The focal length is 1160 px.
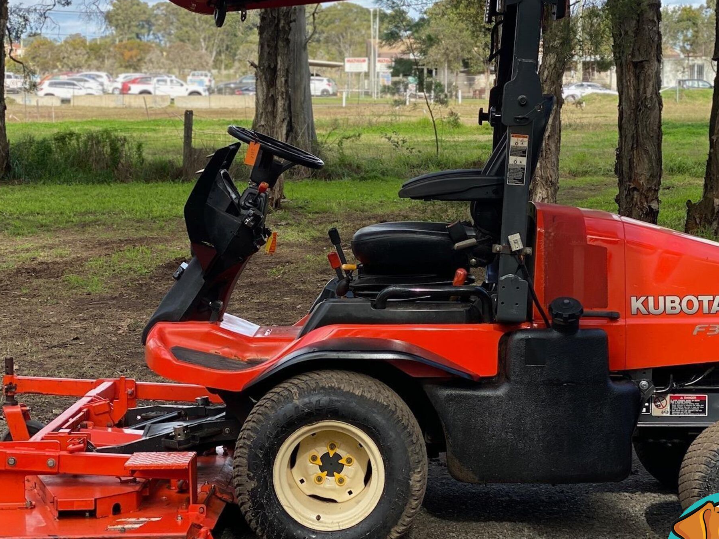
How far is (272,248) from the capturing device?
16.9 ft

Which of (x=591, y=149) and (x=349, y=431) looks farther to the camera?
(x=591, y=149)

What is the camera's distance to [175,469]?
4.58m

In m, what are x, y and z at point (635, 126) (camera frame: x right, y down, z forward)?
(3.37, -1.74, 14.07)

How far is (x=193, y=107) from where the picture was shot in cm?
6005

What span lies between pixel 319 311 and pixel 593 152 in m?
24.8

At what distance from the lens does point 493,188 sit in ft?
15.3

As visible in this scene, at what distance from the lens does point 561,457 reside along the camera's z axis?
4.61 meters

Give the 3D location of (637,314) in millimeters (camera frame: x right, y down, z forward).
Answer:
(1153, 188, 4801)

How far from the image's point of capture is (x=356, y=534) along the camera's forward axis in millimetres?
4571

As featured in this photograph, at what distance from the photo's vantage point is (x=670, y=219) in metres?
16.0

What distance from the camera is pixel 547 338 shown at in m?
4.60

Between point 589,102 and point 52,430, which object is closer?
point 52,430

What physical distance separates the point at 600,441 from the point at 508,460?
1.22ft

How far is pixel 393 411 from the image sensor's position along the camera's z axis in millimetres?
4559

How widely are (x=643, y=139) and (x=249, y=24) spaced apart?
38021 millimetres

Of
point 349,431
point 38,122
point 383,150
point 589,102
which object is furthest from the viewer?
point 589,102

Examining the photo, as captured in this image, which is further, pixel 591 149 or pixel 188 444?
pixel 591 149

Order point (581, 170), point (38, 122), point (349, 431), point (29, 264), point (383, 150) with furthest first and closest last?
point (38, 122) > point (383, 150) > point (581, 170) > point (29, 264) > point (349, 431)

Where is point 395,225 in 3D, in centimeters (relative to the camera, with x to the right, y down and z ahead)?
(16, -20, 514)

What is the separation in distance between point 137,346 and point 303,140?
18312 mm

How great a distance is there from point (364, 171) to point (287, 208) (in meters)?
6.27

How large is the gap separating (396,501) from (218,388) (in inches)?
35.2
